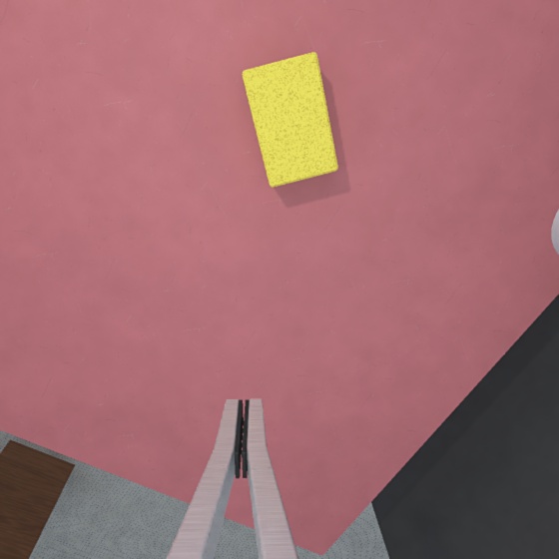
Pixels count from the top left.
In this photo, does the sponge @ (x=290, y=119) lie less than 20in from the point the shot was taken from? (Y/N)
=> Y.
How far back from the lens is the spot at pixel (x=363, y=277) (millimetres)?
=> 451mm.
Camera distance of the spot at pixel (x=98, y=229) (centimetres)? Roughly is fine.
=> 41cm.
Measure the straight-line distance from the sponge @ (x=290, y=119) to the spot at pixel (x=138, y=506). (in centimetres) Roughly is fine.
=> 187cm.
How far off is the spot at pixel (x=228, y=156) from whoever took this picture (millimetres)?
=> 397mm.
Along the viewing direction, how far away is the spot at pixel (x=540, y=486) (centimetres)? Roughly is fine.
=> 54cm.
